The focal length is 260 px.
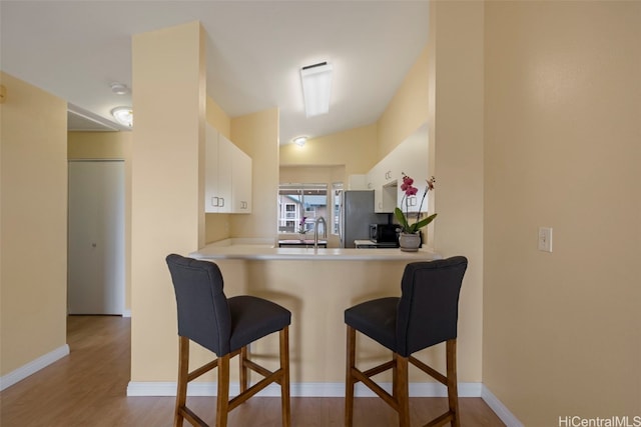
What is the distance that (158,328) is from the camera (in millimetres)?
1835

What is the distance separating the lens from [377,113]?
4500mm

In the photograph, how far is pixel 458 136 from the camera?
72.7 inches

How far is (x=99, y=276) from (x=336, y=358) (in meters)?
3.32

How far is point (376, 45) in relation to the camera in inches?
92.7

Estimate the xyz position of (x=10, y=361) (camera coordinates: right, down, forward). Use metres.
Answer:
(-2.37, 1.13, 2.02)

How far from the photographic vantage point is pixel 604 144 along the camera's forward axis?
41.3 inches

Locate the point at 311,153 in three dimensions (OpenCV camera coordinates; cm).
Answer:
(-17, -119, 523)

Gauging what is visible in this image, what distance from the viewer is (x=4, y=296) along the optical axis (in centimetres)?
201

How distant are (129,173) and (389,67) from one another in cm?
338

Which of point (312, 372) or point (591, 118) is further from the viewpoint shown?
point (312, 372)

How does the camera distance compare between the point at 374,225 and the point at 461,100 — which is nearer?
the point at 461,100

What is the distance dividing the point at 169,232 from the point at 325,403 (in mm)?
1575

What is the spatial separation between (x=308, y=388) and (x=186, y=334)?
966 millimetres

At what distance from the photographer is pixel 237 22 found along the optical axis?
5.98 ft

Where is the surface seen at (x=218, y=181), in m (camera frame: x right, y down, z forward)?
(-0.91, -0.29, 2.38)

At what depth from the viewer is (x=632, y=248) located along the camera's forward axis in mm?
958

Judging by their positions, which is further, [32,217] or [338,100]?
[338,100]

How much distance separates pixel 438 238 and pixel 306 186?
4.21 metres

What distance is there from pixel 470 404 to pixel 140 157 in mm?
2803

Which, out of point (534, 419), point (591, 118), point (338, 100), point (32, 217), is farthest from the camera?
point (338, 100)

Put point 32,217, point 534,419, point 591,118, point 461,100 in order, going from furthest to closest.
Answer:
point 32,217, point 461,100, point 534,419, point 591,118

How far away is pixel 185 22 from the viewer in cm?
180
